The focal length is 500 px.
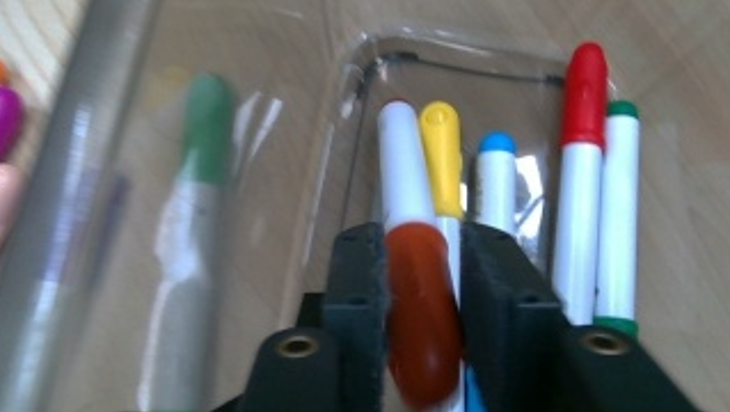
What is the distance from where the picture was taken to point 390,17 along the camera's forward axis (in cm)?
22.4

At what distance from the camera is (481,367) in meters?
0.081

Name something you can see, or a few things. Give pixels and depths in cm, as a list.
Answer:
- red marker (584, 161): 18.7 cm
- red-brown marker (419, 287): 9.6 cm
- green-ended marker (619, 218): 18.4 cm
- yellow marker (440, 149): 18.4 cm
- light blue marker (493, 179): 18.7 cm

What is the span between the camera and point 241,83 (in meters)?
0.214

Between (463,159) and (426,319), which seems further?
(463,159)

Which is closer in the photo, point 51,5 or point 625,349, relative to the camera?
point 625,349

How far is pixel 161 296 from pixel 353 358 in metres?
0.137

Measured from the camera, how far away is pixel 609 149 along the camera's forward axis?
7.53 inches

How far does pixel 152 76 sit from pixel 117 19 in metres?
0.033

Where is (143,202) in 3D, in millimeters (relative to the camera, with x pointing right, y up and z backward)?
(-87, 1, -198)

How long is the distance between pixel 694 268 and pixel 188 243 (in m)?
0.197

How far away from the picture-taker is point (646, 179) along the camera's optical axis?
0.670 ft

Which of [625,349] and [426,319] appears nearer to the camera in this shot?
[625,349]

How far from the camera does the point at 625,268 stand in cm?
17.8

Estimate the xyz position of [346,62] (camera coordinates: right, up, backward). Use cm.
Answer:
(-0.8, 6.2, -21.8)

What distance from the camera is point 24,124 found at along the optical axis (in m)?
0.206

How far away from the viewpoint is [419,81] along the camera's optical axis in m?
0.216

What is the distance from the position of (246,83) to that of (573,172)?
13.8 centimetres
